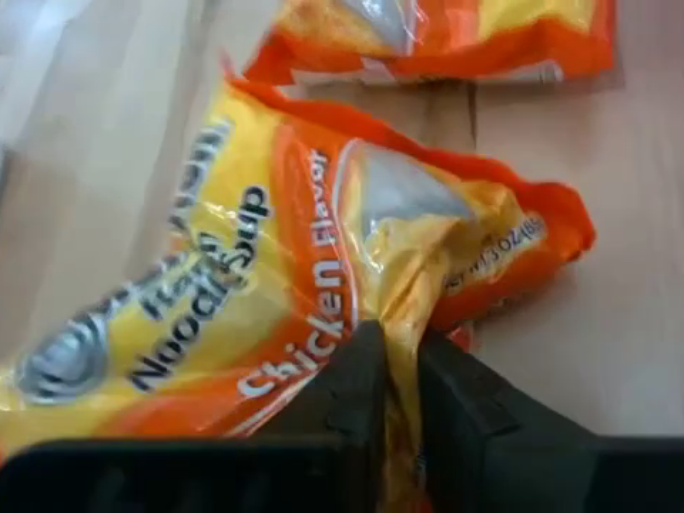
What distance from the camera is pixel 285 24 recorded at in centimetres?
15.5

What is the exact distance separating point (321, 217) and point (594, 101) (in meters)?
0.092

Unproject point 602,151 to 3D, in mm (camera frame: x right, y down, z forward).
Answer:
(75, -30, 130)

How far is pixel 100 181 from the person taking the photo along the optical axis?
0.208m

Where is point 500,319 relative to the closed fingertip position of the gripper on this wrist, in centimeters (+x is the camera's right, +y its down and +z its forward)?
(3.0, -0.3, 1.4)

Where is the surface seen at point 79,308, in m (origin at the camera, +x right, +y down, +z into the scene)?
(-0.104, 0.021, 0.183)

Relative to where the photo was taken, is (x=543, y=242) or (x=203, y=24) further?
(x=203, y=24)

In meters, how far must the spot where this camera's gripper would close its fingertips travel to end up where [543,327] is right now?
0.041

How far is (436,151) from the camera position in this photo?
0.121 m

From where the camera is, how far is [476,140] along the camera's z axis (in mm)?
146

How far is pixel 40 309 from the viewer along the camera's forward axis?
0.191m

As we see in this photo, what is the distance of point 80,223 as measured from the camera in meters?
0.203

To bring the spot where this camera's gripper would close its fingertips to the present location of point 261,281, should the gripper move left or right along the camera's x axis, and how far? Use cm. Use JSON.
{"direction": "left", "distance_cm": 3.2}

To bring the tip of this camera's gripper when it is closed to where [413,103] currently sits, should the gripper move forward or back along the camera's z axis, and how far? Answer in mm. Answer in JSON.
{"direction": "forward", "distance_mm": 51}

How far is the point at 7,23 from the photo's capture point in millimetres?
304

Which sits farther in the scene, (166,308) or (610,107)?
(610,107)

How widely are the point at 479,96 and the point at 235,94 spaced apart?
0.078 meters

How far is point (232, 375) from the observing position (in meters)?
0.107

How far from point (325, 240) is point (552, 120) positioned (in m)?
0.083

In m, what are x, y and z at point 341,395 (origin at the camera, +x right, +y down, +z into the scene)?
(0.000, 0.021, 0.069)

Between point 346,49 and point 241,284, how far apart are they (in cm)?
8.6

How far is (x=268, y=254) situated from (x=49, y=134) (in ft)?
0.625

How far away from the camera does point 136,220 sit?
0.624 feet

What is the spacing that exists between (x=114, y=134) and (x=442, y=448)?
0.209 meters

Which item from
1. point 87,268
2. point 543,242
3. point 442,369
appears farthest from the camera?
point 87,268

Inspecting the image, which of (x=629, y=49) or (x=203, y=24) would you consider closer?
(x=629, y=49)

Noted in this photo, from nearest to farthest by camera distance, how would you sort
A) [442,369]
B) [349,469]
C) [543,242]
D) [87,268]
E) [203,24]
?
[349,469], [442,369], [543,242], [87,268], [203,24]
